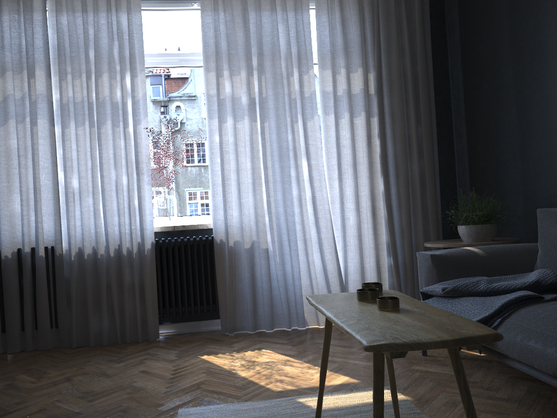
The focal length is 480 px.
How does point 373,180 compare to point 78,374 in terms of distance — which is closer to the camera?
point 78,374

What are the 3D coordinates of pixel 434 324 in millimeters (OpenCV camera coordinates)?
(373, 257, 1149)

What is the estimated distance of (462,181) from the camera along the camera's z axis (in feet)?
13.1

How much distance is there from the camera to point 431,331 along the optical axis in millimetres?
1089

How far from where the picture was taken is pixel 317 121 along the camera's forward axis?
375 cm

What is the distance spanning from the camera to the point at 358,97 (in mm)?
3767

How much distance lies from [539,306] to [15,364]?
306 centimetres

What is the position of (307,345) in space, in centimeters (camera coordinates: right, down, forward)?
(19, 84, 314)

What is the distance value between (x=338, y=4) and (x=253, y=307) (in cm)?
245

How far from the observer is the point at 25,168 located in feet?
11.4

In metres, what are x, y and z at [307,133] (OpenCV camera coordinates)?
(0.22, -0.64, 3.68)

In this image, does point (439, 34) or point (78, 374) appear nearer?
point (78, 374)

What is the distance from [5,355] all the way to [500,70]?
13.2 feet

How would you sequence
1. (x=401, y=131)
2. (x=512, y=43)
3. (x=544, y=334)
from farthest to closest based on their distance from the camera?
1. (x=401, y=131)
2. (x=512, y=43)
3. (x=544, y=334)

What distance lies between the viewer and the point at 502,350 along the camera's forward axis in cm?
189

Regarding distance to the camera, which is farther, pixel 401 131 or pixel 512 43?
pixel 401 131

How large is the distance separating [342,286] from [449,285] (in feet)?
4.34

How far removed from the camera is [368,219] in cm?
380

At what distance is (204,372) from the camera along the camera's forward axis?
271cm

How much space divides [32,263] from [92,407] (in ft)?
5.30

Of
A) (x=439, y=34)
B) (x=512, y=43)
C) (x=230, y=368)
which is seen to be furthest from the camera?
(x=439, y=34)

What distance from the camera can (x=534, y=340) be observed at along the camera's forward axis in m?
1.72

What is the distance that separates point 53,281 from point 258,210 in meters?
1.58
